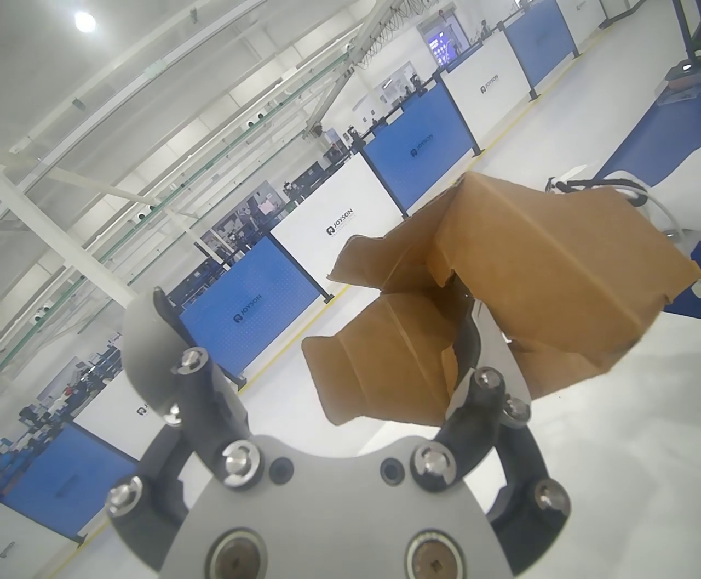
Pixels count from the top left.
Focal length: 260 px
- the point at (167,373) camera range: 0.08 m
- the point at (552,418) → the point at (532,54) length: 5.15 m
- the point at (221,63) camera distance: 3.86 m
